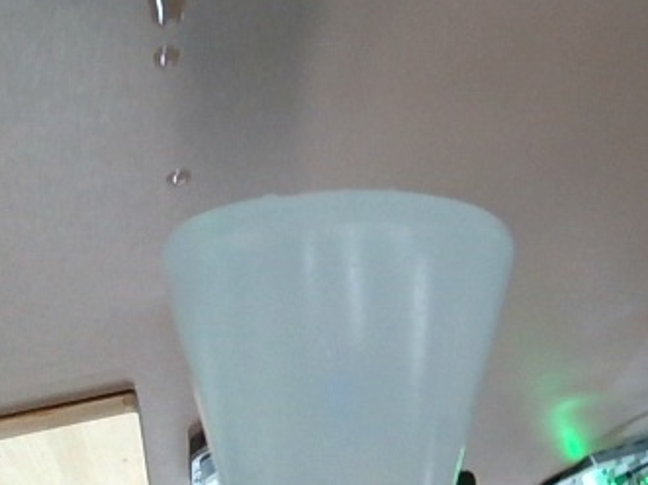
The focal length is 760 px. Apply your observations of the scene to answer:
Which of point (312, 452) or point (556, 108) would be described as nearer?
point (312, 452)

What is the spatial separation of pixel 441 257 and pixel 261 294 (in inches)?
1.25

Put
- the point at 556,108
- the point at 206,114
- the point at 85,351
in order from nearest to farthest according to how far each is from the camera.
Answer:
the point at 206,114
the point at 556,108
the point at 85,351

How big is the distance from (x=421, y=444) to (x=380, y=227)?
3.8cm

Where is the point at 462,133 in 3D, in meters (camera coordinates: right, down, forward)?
(0.073, -0.057, 0.389)

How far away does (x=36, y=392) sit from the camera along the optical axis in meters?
0.486

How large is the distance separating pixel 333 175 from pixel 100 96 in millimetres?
124

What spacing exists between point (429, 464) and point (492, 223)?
4.5 centimetres

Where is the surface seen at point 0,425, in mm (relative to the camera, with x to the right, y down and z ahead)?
(-199, 114, 494)

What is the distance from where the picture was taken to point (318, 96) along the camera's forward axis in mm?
339

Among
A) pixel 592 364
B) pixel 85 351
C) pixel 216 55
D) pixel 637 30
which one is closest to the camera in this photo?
pixel 216 55

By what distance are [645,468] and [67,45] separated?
116.7 cm

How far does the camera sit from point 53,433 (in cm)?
50.4

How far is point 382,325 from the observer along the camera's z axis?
129 mm

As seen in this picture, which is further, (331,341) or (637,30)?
(637,30)

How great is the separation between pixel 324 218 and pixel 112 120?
0.214 meters

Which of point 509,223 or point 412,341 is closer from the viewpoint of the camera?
point 412,341

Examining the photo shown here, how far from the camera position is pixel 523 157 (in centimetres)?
42.3

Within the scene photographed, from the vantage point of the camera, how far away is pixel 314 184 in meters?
0.391

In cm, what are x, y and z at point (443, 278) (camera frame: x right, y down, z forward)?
(2.1, 0.6, 13.2)

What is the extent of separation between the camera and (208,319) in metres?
0.140

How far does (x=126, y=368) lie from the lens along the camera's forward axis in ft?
1.628

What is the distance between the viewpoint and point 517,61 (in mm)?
354
